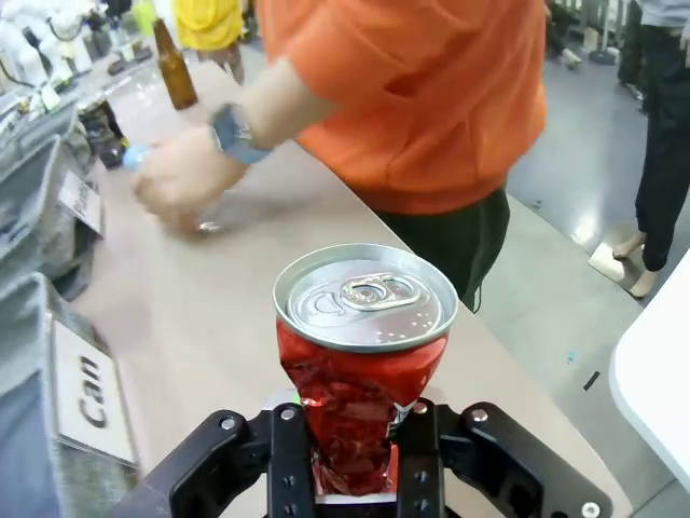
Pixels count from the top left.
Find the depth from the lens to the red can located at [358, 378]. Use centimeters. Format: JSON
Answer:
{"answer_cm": 9.1}
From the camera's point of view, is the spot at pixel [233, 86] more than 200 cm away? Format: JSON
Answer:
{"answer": false}
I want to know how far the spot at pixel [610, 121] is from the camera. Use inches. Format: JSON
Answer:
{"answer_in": 83.0}
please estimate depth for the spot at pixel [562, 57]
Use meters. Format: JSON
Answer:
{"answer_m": 2.770}
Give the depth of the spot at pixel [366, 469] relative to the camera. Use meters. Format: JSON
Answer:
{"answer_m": 0.102}
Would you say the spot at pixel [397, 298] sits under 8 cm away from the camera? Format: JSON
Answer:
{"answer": false}
